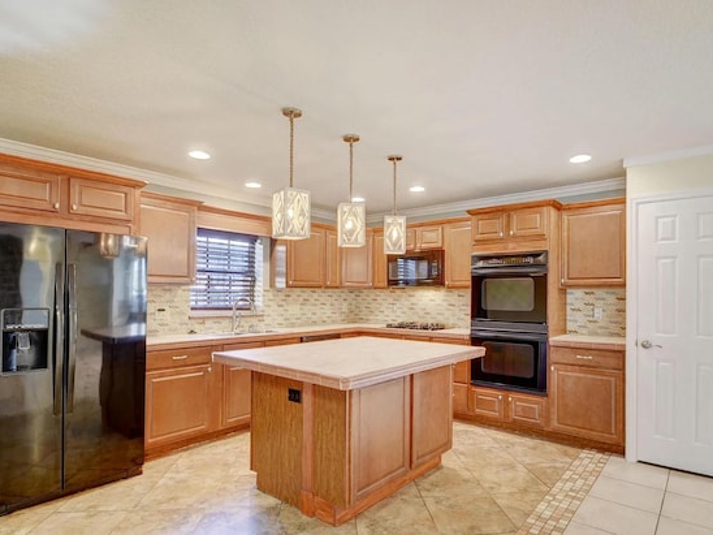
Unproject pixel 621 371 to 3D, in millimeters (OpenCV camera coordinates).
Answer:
(2220, 872, 3667)

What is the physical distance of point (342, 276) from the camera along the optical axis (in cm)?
573

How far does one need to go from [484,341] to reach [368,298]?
2150 millimetres

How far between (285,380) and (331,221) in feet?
11.9

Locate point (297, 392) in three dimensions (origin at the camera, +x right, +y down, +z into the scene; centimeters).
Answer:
(-36, 76, 273)

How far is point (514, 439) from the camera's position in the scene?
13.4 feet

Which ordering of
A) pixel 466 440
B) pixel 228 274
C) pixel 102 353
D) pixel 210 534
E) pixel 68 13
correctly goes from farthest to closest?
pixel 228 274, pixel 466 440, pixel 102 353, pixel 210 534, pixel 68 13

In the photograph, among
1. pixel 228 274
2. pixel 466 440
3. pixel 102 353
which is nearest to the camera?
pixel 102 353

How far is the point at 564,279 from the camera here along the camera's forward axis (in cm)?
427

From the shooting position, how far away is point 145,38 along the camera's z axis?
1.99m

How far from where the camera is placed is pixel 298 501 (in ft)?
9.04

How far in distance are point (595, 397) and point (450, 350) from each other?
1593 millimetres

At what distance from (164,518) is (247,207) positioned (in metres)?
3.31

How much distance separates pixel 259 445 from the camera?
2.99 m

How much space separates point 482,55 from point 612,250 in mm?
2725

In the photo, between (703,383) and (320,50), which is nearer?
(320,50)

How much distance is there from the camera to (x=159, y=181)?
4.32 meters

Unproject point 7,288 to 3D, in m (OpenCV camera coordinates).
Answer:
(-2.12, 0.13, 2.79)

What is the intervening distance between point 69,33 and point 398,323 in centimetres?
453

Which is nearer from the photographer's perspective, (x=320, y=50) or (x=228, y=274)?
(x=320, y=50)

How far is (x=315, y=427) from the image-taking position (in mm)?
2659

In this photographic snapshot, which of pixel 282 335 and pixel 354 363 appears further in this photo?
pixel 282 335

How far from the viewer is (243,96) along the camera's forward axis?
2.55m
